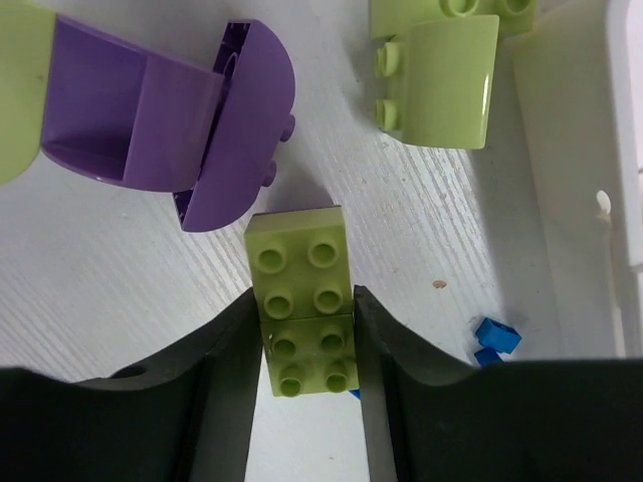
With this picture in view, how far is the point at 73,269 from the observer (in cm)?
16.4

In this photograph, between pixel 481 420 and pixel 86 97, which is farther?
pixel 86 97

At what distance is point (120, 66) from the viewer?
0.088 metres

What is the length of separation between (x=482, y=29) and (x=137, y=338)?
17.5cm

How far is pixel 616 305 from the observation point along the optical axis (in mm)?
117

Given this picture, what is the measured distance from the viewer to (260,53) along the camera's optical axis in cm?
10.6

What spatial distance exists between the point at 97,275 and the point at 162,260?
0.095 feet

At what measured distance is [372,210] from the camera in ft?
0.519

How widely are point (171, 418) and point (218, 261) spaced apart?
111 millimetres

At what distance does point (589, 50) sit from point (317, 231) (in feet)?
0.265

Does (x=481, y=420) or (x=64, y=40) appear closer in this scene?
(x=481, y=420)

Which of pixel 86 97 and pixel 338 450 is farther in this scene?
pixel 338 450

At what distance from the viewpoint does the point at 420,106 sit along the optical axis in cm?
10.9

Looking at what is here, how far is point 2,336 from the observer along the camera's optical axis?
0.575 ft

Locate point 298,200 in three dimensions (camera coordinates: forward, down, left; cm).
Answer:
(15.6, -1.7, 1.0)

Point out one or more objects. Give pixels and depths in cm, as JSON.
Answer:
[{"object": "lime-green studded brick", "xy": [301, 271], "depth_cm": 12.4}, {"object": "white tray", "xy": [578, 171], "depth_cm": 11.5}, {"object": "purple block", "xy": [171, 121], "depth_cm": 9.4}]

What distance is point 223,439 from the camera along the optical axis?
8.4 centimetres

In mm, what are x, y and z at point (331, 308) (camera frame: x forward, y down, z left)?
(126, 20, -2)
